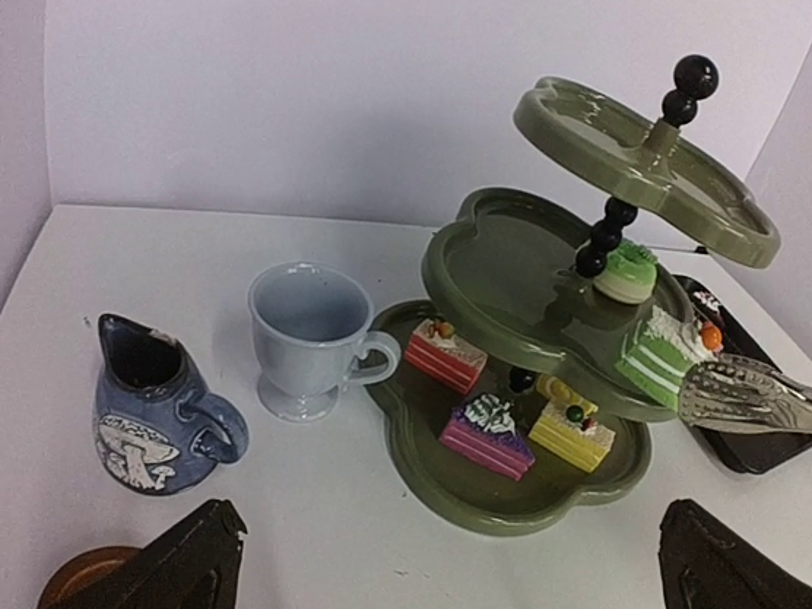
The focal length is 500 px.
From the viewpoint of the camera, is the white cup to the right or left of the purple-topped cake located at (482, 433)?
left
To reach the green cake located at (628, 279), does the purple-topped cake located at (482, 433) need to go left or right, judging by the image?
right
The yellow cake located at (565, 430): which way does the white cup have to move to get there, right or left?
right
